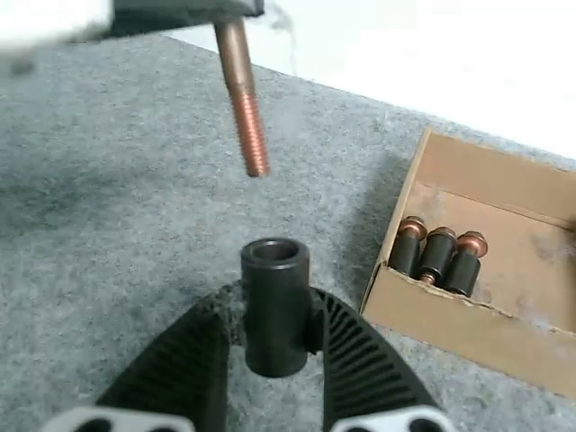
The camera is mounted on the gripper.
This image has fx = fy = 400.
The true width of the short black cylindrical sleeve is 0.018 m.
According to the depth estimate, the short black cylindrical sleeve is 0.100 m from the camera.
